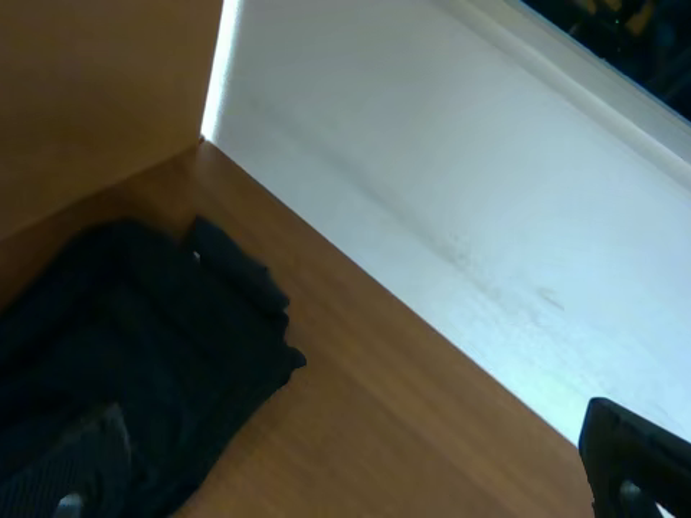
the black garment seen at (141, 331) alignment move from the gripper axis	left 0.207 m, then down 0.186 m
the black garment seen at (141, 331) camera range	0.447 m
